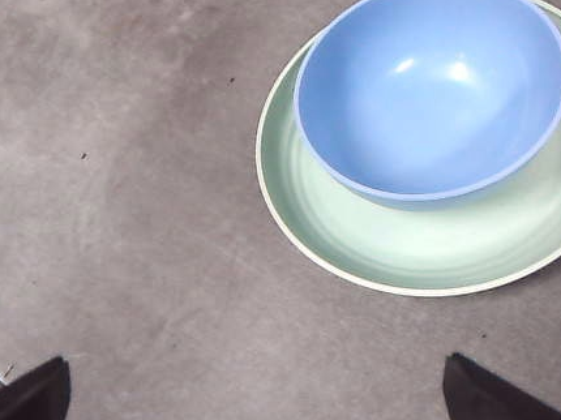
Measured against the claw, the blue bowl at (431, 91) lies right.
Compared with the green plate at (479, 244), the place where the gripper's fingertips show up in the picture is lower.
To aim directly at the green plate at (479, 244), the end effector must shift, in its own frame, down.
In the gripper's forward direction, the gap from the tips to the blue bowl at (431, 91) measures 266 mm.
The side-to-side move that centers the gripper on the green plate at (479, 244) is 119 mm right.
